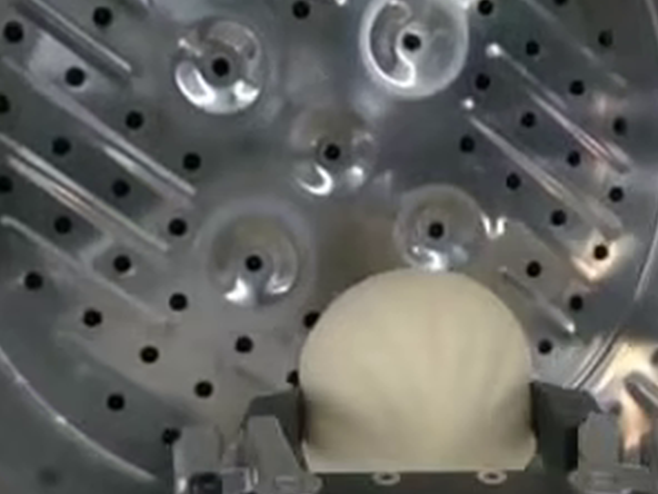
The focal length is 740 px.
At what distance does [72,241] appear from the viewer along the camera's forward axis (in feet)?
0.90

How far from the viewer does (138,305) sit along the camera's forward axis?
11.01 inches

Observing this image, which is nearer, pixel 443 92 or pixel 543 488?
pixel 543 488

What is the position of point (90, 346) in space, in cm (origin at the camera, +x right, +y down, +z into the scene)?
(-8.8, 3.7, 28.0)

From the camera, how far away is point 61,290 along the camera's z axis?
0.28 meters

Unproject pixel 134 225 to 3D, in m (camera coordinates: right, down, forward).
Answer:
(-0.071, -0.008, 0.275)

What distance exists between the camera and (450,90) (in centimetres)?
28.0

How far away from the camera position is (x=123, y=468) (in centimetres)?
27.1

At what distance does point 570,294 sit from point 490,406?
0.09m

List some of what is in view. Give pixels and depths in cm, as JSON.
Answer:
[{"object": "baozi", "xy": [416, 370], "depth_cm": 22.4}]

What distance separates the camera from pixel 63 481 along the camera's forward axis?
24.6cm

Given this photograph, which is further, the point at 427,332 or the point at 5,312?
the point at 5,312

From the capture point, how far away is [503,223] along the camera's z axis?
0.943ft

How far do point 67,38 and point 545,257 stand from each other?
0.645ft

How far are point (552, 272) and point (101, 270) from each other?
0.17 m

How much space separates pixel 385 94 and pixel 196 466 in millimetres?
163

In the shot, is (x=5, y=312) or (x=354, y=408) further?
(x=5, y=312)

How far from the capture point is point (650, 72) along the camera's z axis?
0.28 meters
